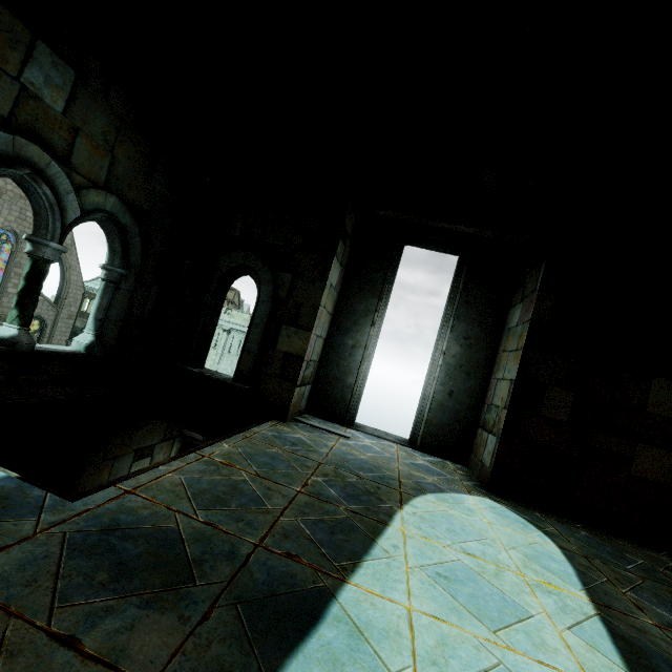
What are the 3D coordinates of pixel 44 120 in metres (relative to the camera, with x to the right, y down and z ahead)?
(-2.87, -2.12, 3.31)

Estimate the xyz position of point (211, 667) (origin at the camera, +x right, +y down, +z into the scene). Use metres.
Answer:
(-0.47, 1.24, 1.26)

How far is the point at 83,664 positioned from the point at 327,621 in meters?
0.99

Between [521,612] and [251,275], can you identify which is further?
[251,275]

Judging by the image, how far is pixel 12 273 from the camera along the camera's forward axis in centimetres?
2739

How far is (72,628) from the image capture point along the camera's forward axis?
4.10 ft

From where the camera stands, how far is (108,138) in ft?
13.0

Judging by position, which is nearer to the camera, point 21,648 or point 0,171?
point 21,648

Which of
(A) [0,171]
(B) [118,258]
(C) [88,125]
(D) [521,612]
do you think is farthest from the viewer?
(B) [118,258]

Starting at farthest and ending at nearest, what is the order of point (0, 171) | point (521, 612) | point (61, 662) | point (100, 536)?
1. point (0, 171)
2. point (521, 612)
3. point (100, 536)
4. point (61, 662)

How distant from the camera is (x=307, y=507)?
2.72 metres

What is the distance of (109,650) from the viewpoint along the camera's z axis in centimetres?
121

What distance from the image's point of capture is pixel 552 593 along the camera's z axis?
8.17 feet

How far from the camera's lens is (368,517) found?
287 cm

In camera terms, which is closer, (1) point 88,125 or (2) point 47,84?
(2) point 47,84

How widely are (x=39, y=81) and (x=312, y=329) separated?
13.1 ft

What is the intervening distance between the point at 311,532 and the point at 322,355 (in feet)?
14.1

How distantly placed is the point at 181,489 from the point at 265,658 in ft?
4.54

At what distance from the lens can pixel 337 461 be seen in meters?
4.13

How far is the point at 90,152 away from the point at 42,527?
3.93m

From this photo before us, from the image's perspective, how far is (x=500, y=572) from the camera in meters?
2.57

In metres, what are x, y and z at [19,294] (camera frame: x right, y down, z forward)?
(-3.39, -0.44, 3.59)

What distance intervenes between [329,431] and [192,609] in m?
4.11
